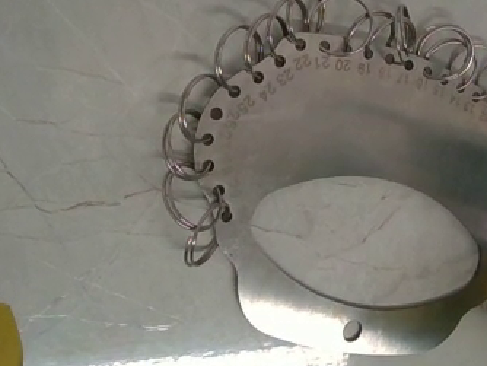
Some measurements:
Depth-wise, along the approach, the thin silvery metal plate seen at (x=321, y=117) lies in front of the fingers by 12.3 centimetres.
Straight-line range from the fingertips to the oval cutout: 13.8 centimetres.
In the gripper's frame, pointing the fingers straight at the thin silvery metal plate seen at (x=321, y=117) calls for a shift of 1.1 centimetres right and 2.2 centimetres down.
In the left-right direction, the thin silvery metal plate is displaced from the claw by 1.1 centimetres right.
